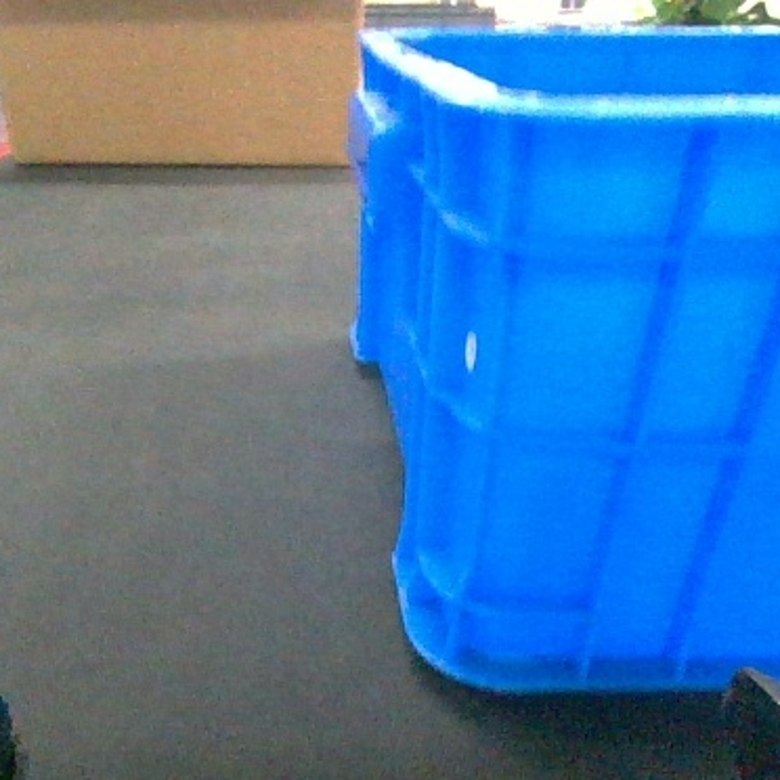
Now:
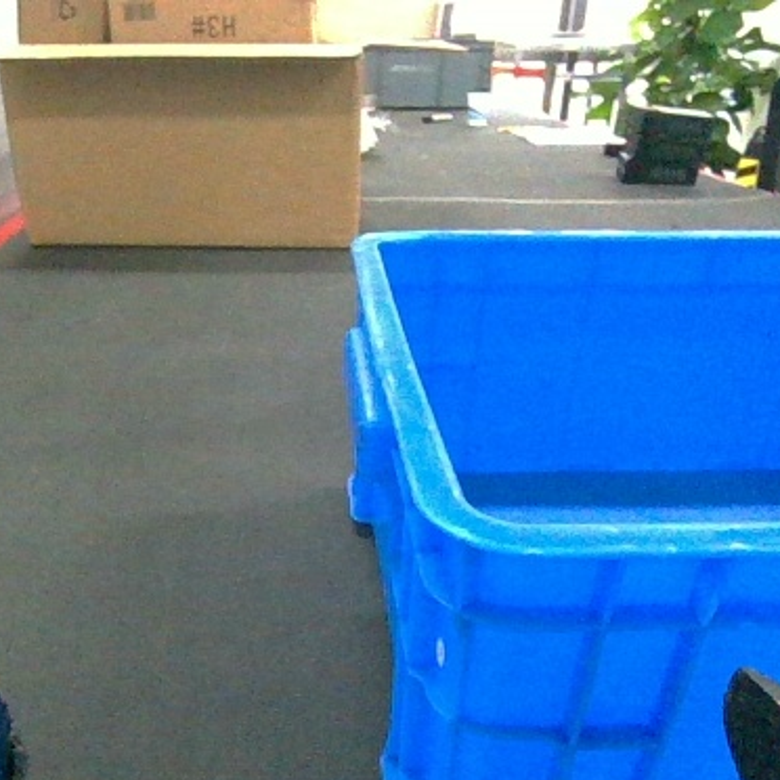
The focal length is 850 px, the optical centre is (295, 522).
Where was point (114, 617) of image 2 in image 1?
[87, 446]
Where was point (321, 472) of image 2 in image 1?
[322, 328]
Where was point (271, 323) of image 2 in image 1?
[267, 220]
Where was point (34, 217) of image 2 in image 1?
[21, 131]
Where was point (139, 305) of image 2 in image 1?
[127, 206]
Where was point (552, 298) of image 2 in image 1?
hidden
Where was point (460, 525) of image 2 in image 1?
[508, 104]
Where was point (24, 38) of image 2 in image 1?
out of view
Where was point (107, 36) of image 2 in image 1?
out of view
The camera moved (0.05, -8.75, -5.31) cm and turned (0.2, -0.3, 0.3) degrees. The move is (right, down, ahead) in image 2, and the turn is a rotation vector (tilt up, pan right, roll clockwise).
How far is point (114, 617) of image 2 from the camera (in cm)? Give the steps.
Same point in image 1: (87, 446)
Lens distortion: small
Without the rotation = (87, 446) rotated by (-0.2, 0.3, -0.3) degrees = (91, 450)
Disparity in y = 450 - 617 = -167 px
Pixels from centre = 450 - 522 = -72 px
Depth = (focal length × move down - pixels from centre × move ahead) / disparity = (850 × (-8.75) - (-72) × (-5.31)) / (-167) = (-7437.5 - 382.32) / (-167) = -7819.82 / (-167) = 46.8 cm
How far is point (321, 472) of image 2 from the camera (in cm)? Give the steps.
Same point in image 1: (322, 328)
Lens distortion: small
Without the rotation = (322, 328) rotated by (-0.2, 0.3, -0.3) degrees = (325, 331)
Disparity in y = 331 - 472 = -141 px
Pixels from centre = 331 - 522 = -191 px
Depth = (focal length × move down - pixels from centre × move ahead) / disparity = (850 × (-8.75) - (-191) × (-5.31)) / (-141) = (-7437.5 - 1014.21) / (-141) = -8451.71 / (-141) = 59.9 cm
